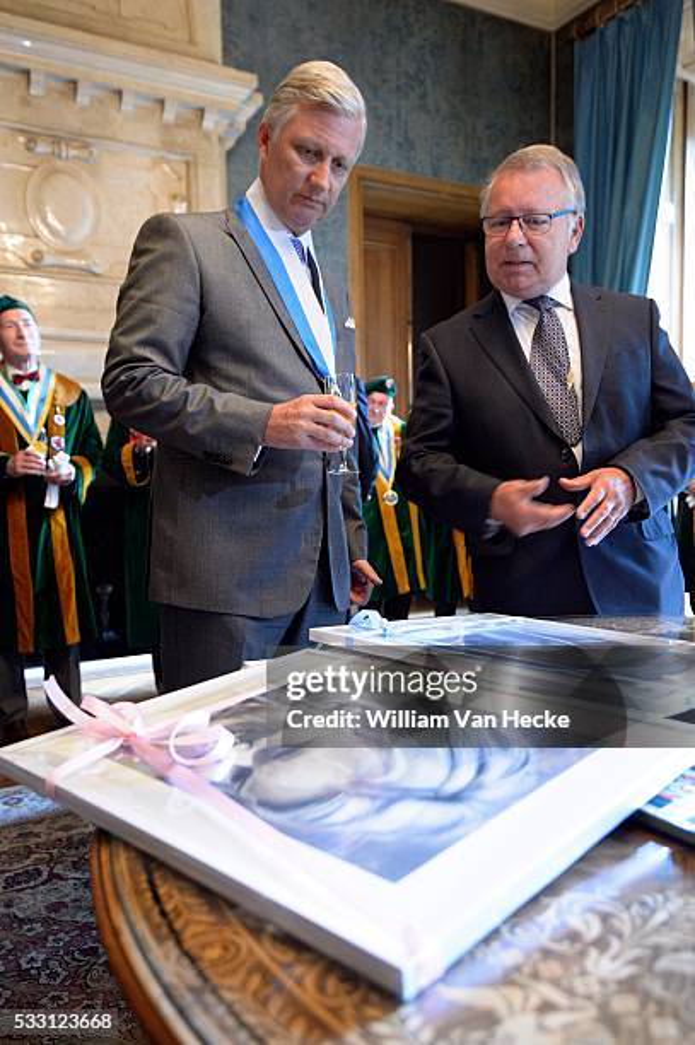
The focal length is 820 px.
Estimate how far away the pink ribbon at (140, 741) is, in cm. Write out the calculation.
Edges: (44, 683), (218, 796)
Real size ≈ 13.6 cm
Size in pixels = √((218 - 44)² + (796 - 683)²) = 207 px
Depth = focal length · real size / size in pixels = 820 · 13.6 / 207 = 53.9 cm
